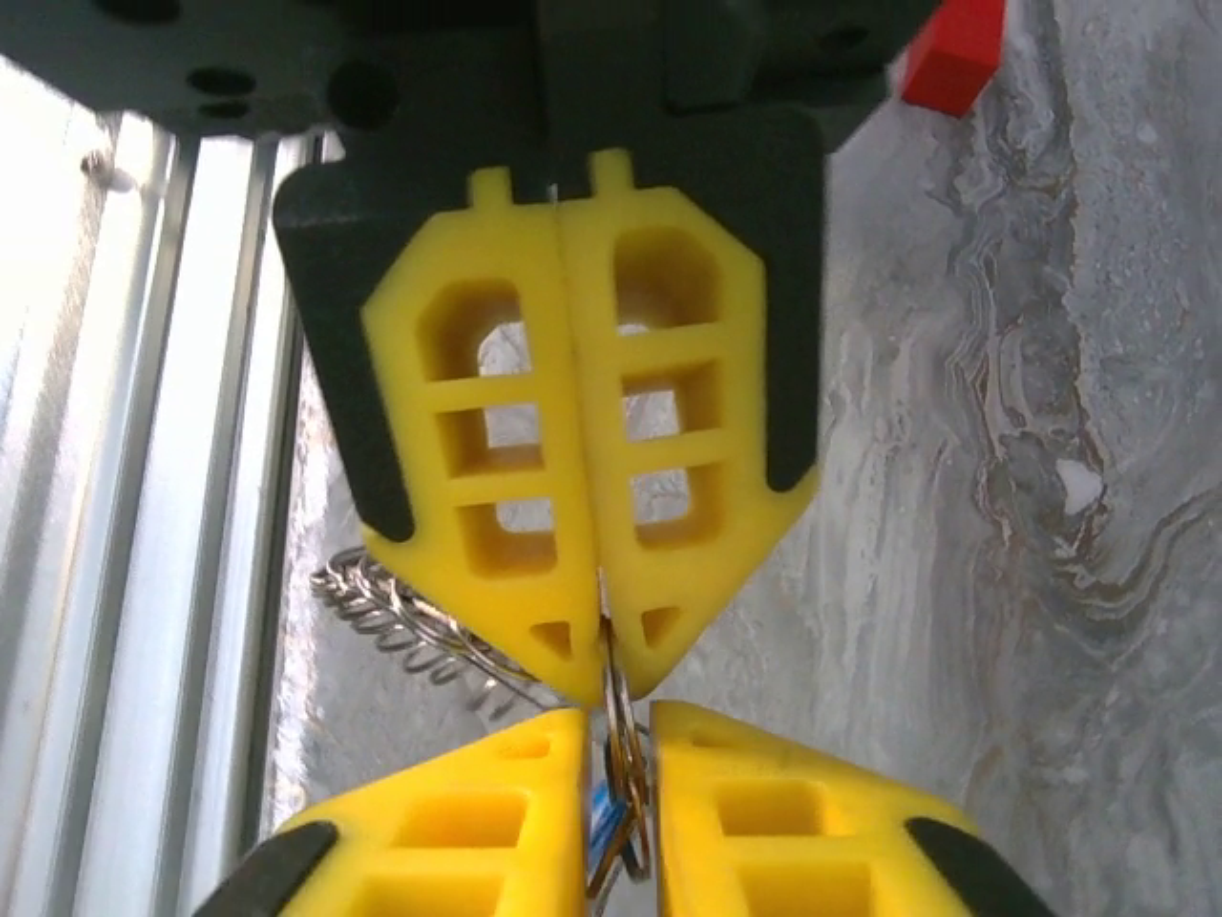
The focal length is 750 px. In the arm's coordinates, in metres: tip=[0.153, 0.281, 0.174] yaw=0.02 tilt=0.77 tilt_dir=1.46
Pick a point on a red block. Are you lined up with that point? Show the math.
Red block: at (957, 48)
Going straight down, the gripper lands at: (622, 741)
Gap right in the image ≈ 0.159 m
Gap up in the image ≈ 0.256 m
Image right, in the arm's axes = (cos(yaw), sin(yaw)) = (cos(0.02), sin(0.02)) = (1.000, 0.020)
Image up, in the arm's axes = (-sin(yaw), cos(yaw)) = (-0.020, 1.000)
Move = gap right · image right + gap up · image up = 0.159 · (1.000, 0.020) + 0.256 · (-0.020, 1.000) = (0.154, 0.259) m
Target = tip + move = (0.153, 0.281) + (0.154, 0.259) = (0.307, 0.540) m
Distance to move = √(0.154² + 0.259²) = 0.301 m
Lined up (within 0.02 m)? 0.301 ≥ 0.02, so no
